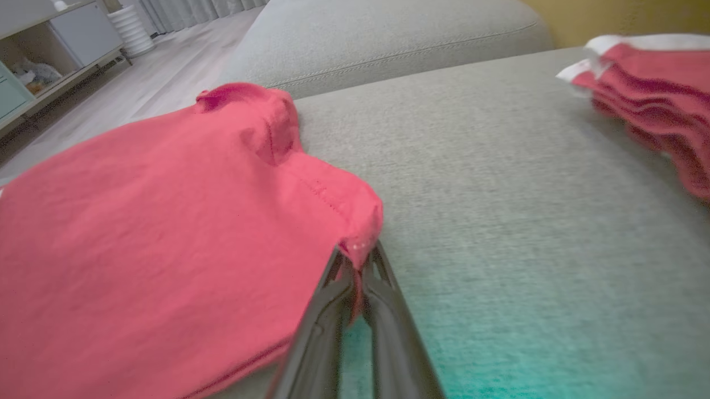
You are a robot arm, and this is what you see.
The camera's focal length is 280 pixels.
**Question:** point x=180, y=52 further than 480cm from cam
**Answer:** no

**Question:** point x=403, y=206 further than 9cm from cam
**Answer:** yes

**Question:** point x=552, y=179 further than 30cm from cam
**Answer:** no

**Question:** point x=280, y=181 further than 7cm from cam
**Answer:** yes

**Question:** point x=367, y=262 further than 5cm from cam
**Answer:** yes

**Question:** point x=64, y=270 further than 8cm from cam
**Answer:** yes

